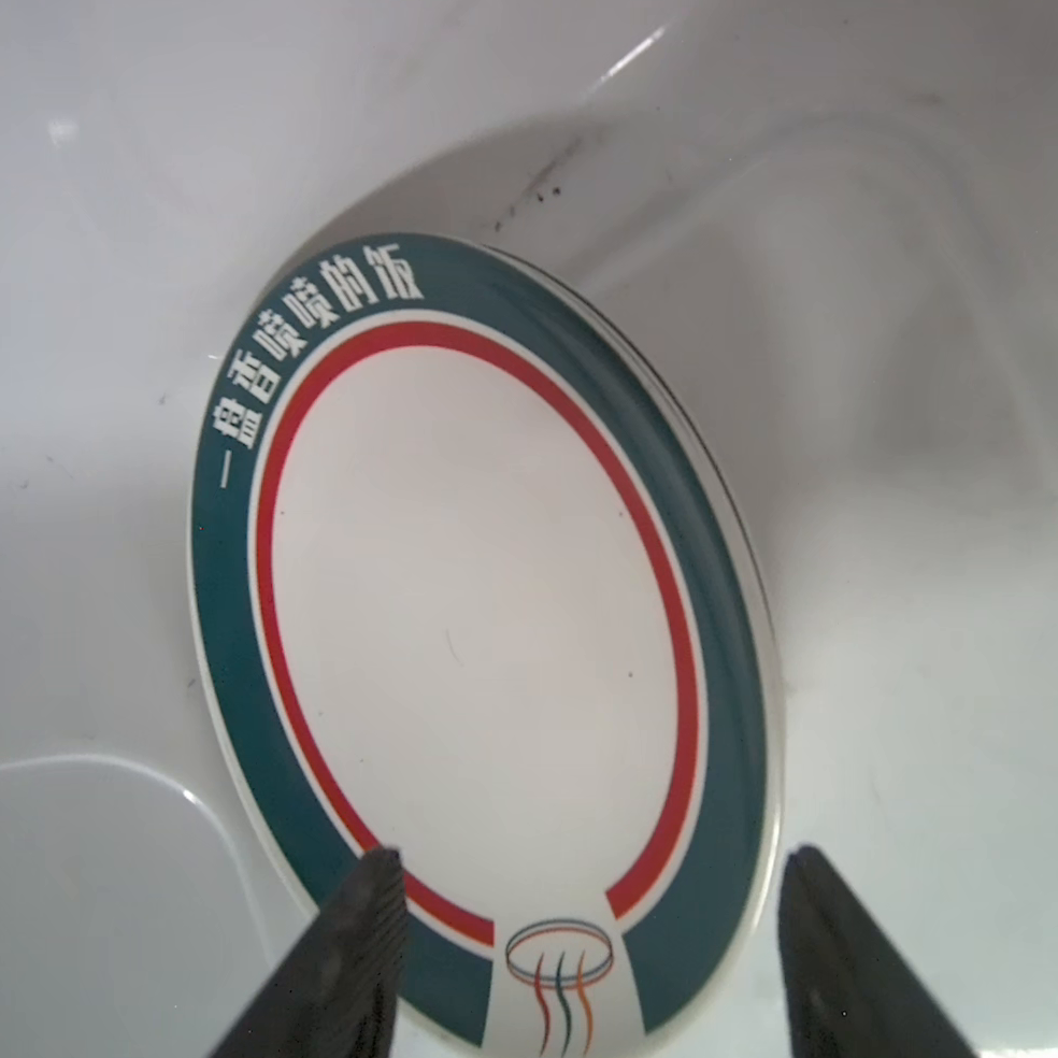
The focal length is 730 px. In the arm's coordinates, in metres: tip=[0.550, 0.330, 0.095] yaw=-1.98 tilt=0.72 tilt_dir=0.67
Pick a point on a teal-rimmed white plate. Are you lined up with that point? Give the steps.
Teal-rimmed white plate: pixel (491, 640)
Where the gripper would land if it went straight down: (722, 753)
Gap right in the image: about -0.062 m
Gap up in the image: about 0.002 m
Image right, in the arm's axes = (cos(yaw), sin(yaw)) = (cos(-1.98), sin(-1.98)) = (-0.398, -0.917)
Image up, in the arm's axes = (-sin(yaw), cos(yaw)) = (0.917, -0.398)
Move = gap right * image right + gap up * image up = -0.062 * (-0.398, -0.917) + 0.002 * (0.917, -0.398) = (0.027, 0.056) m
Goal = tip + move = (0.550, 0.330) + (0.027, 0.056) = (0.577, 0.386) m
Length of the move = sqrt(0.027^2 + 0.056^2) = 0.062 m
Lined up (within 0.02 m)? 0.062 >= 0.02, so no
